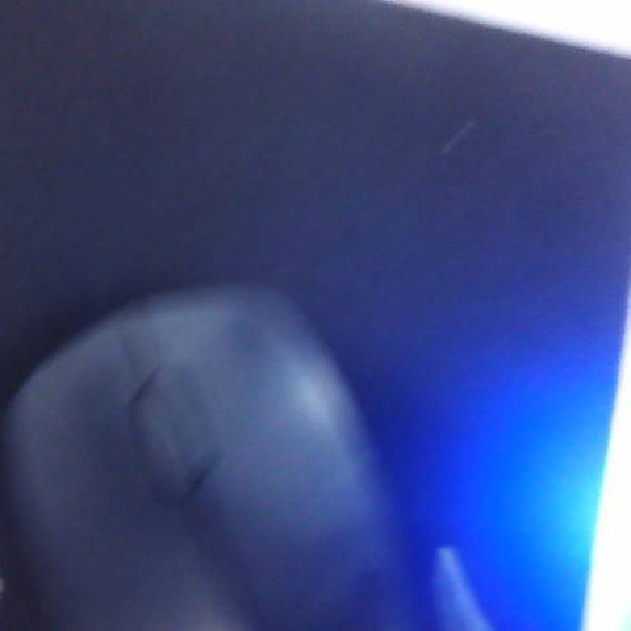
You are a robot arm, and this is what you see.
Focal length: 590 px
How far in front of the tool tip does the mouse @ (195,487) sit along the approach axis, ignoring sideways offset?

0.5 inches

